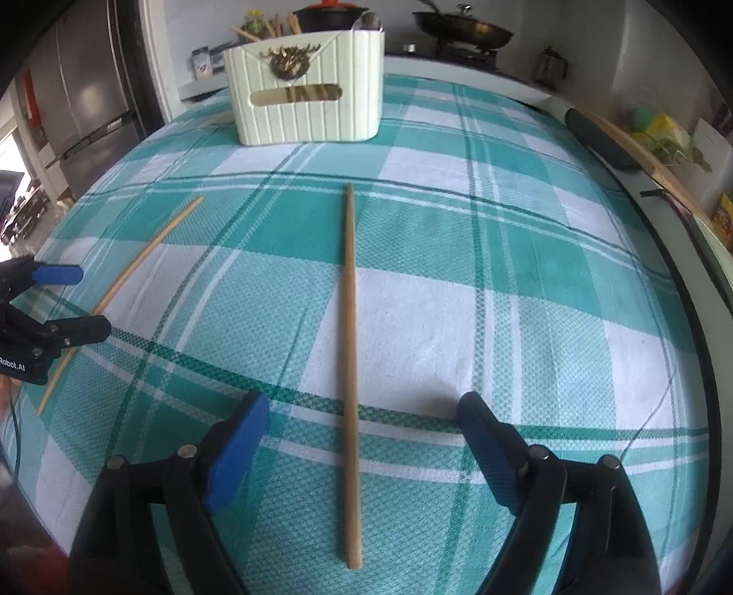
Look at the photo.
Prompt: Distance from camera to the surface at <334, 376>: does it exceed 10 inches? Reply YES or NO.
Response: NO

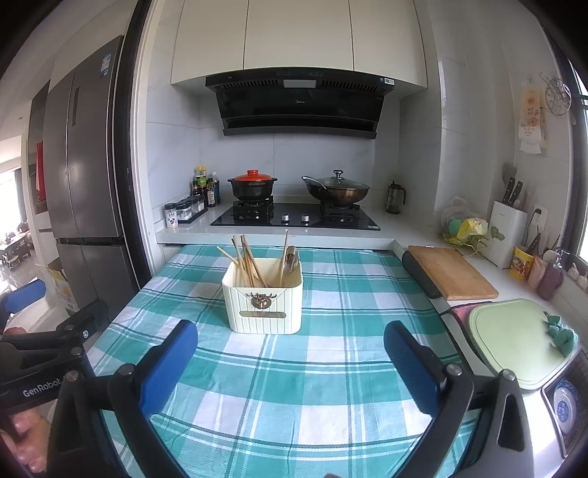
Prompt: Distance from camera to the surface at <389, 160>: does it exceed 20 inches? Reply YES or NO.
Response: YES

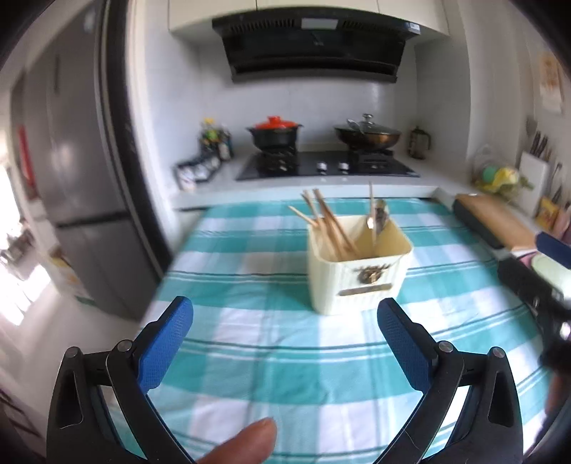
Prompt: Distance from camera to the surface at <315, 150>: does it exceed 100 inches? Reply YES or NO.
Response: NO

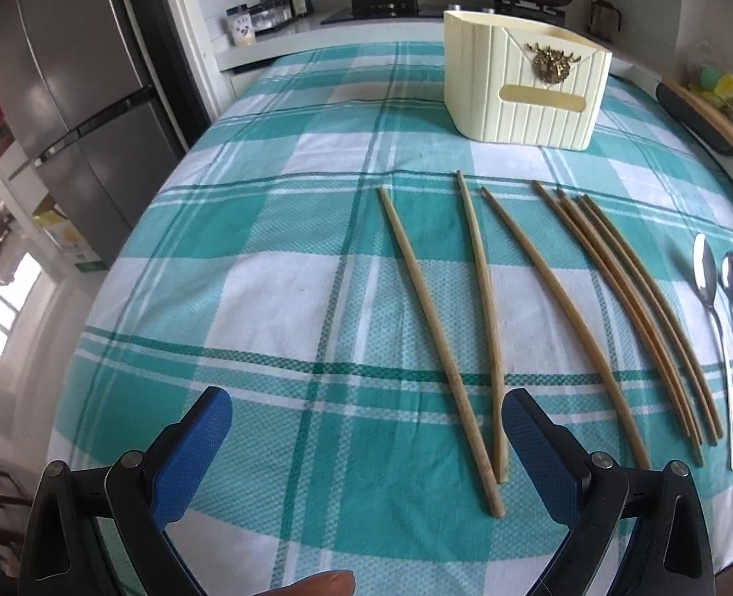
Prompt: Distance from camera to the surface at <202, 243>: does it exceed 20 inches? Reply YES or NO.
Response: NO

